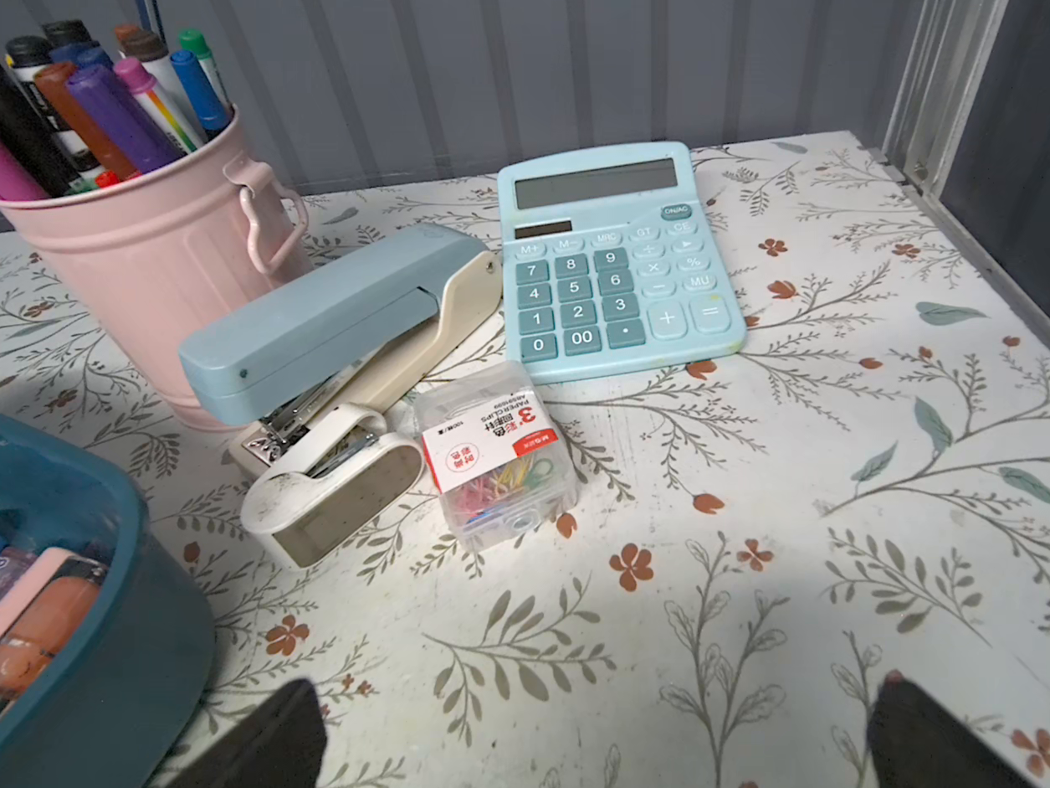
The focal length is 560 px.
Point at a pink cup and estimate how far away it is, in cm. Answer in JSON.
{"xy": [165, 247], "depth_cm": 22.0}
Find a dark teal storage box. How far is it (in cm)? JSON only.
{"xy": [58, 767], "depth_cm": 14.3}
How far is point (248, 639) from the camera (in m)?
0.204
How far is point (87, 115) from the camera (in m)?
0.203
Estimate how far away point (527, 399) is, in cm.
23.5
